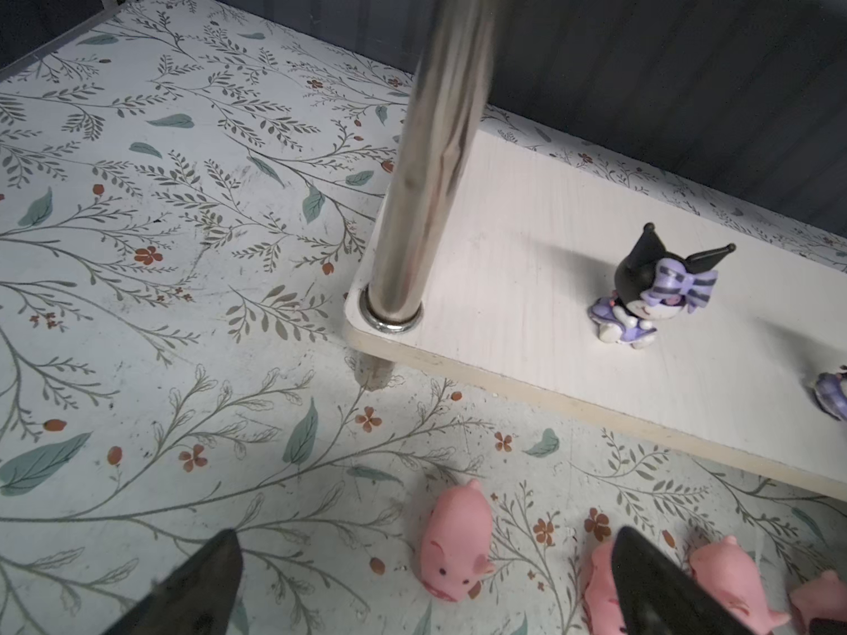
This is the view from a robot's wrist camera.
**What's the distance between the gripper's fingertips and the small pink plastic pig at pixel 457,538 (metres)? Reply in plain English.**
The gap between the jaw tips and the small pink plastic pig at pixel 457,538 is about 0.087 m.

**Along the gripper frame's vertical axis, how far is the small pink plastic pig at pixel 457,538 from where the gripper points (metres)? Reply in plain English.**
For the arm to point straight at the small pink plastic pig at pixel 457,538, its up/down shift in the end effector's frame is 0.067 m down.

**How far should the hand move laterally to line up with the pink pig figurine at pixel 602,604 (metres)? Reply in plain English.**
To line the gripper up with the pink pig figurine at pixel 602,604, it needs to move 0.086 m to the right.

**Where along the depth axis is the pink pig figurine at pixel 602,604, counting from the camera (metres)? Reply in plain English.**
The picture puts the pink pig figurine at pixel 602,604 at a depth of 0.182 m.

